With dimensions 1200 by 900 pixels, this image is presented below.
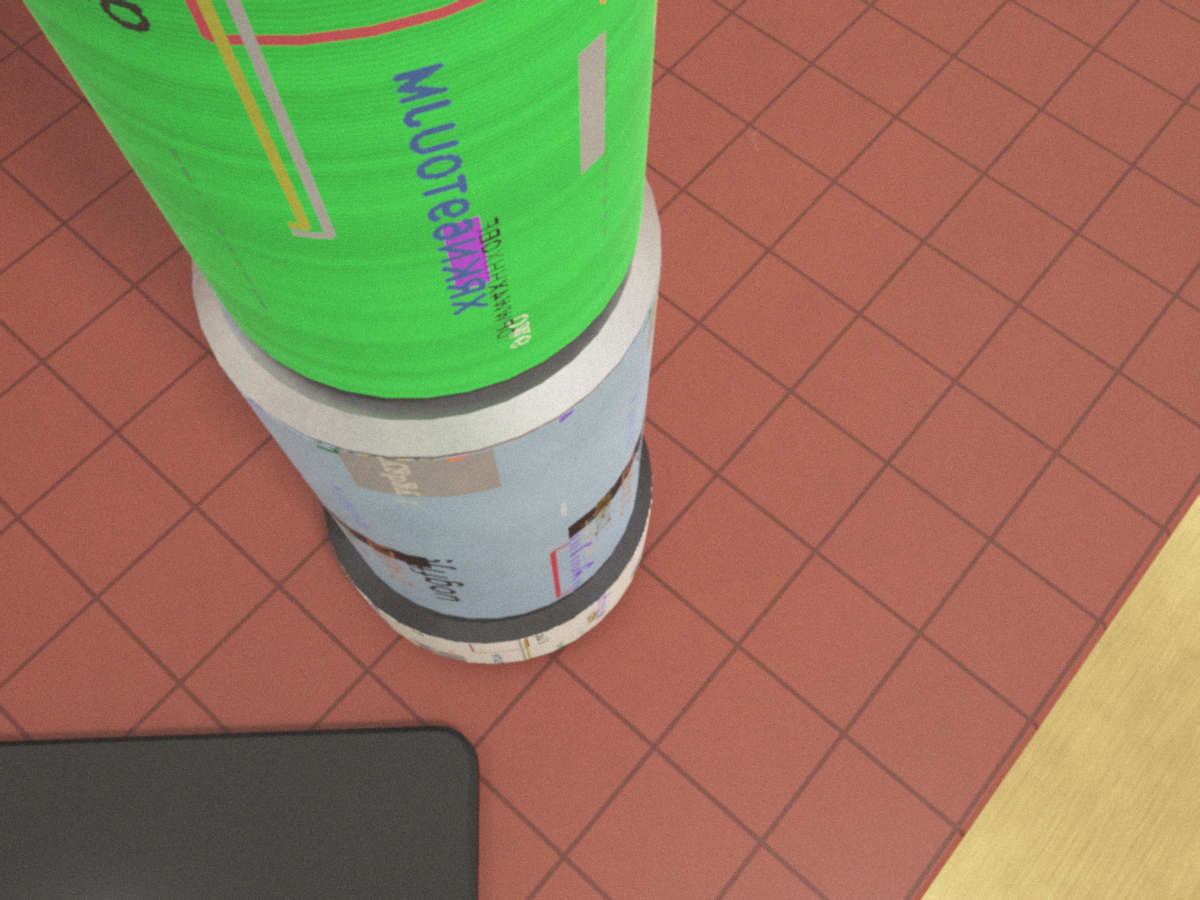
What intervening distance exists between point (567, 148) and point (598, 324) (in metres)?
0.047

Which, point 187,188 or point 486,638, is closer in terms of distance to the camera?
point 187,188

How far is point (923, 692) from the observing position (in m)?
0.274

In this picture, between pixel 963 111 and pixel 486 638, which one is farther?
pixel 963 111

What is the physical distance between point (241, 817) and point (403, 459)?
0.151m

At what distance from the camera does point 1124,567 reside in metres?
0.288

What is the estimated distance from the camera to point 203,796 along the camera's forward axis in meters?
0.256

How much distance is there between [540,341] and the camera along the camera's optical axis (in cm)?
13.8

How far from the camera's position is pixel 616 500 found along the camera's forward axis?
8.44 inches

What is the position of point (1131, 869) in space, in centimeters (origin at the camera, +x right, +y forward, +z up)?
(48.3, 92.8, -38.1)

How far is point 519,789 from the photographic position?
265 millimetres

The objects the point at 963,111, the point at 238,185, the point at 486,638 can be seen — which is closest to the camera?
the point at 238,185

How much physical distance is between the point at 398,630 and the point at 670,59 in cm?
21.9

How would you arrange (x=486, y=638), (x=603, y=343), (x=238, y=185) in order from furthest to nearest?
(x=486, y=638)
(x=603, y=343)
(x=238, y=185)

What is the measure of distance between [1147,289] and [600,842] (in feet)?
0.780

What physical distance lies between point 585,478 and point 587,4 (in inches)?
3.97

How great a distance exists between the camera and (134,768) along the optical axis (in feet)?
0.847

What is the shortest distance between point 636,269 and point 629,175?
0.096 feet

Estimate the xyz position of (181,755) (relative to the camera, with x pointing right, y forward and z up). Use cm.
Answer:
(-10.6, 26.0, -7.8)

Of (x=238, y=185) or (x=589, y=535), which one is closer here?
(x=238, y=185)

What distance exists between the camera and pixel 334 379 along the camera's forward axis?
0.139 metres

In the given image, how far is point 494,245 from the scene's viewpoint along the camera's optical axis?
113 mm

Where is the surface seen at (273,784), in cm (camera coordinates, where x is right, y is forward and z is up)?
(-8.2, 25.7, -8.4)
